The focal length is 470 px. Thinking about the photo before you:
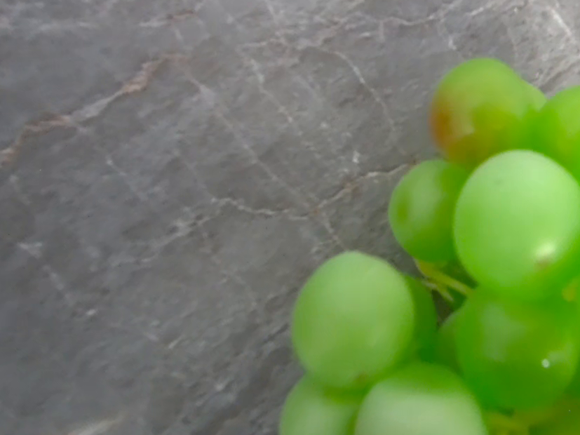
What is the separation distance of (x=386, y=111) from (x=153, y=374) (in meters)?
0.072

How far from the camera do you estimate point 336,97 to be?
108 millimetres

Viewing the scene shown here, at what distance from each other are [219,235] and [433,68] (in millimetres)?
59

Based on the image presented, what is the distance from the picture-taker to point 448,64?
105mm

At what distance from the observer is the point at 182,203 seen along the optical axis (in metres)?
0.113

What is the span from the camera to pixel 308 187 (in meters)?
0.110

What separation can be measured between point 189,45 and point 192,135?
1.8 cm

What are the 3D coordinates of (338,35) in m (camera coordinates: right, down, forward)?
(0.011, -0.039, 0.107)

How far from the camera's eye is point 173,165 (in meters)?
0.113

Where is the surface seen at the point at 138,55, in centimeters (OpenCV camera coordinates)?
(-3.0, -3.2, 11.3)

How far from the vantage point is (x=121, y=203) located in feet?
0.377

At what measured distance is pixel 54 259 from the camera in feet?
0.383

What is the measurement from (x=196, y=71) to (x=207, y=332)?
5.2 cm

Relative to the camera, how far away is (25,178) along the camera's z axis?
0.382 feet

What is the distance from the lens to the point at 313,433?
0.073 metres

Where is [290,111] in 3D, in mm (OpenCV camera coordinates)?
(1, -22, 110)

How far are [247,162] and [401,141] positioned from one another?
0.112ft

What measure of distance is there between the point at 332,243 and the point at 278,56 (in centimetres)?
4.1
